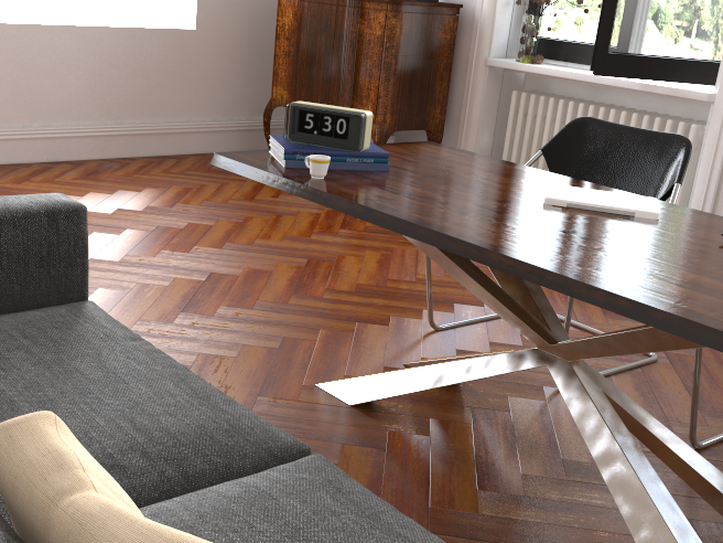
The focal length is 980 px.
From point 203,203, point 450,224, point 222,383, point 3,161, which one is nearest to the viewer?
point 450,224

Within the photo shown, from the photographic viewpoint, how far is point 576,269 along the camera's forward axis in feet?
7.46

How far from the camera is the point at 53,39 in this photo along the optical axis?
6.26 meters

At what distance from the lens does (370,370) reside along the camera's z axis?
11.6 ft

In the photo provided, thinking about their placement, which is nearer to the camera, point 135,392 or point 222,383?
point 135,392

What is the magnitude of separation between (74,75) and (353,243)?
8.18ft

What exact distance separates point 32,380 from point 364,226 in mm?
3467

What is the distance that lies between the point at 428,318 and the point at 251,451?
1.99 metres

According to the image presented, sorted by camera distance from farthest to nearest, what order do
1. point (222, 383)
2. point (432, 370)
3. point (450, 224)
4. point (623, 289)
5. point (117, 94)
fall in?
1. point (117, 94)
2. point (222, 383)
3. point (432, 370)
4. point (450, 224)
5. point (623, 289)

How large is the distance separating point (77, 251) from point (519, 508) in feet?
4.82

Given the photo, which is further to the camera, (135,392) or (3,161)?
(3,161)

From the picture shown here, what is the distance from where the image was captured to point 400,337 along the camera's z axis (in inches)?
154

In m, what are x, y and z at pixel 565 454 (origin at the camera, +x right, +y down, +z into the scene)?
(0.63, 0.57, 3.06)

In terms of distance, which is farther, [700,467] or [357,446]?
[357,446]

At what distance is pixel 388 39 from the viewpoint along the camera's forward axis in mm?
6037

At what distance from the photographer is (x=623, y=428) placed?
2688mm

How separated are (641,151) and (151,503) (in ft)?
8.70

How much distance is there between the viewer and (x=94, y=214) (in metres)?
5.26

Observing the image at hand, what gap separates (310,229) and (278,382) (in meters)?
2.15

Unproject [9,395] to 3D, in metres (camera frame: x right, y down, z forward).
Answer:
(-0.80, 0.28, 2.15)

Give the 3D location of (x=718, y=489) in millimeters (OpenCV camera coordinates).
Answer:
(946, 581, 2652)

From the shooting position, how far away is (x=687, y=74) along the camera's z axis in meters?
5.37

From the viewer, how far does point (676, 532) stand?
2.45 m
